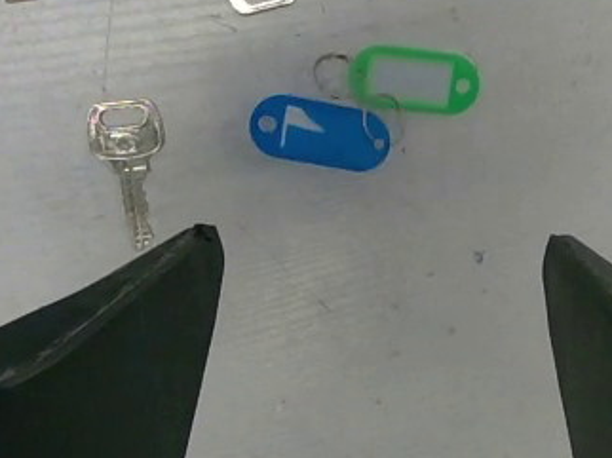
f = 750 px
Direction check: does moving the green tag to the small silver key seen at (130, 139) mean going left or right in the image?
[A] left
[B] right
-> [A]
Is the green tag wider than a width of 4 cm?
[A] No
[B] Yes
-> [A]
